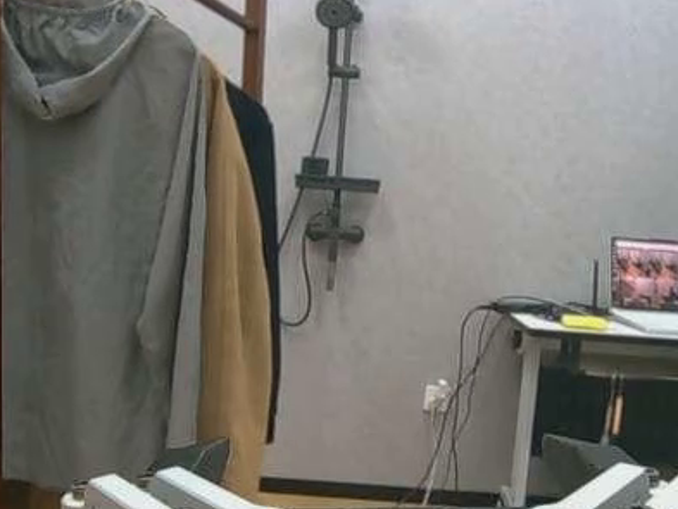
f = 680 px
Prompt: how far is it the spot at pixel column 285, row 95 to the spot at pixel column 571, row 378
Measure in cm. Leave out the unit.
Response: 132

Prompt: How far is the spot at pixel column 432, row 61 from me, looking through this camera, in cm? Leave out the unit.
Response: 232

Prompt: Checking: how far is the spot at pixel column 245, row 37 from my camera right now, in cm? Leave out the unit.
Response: 151

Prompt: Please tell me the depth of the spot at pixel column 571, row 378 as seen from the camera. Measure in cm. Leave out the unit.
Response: 210

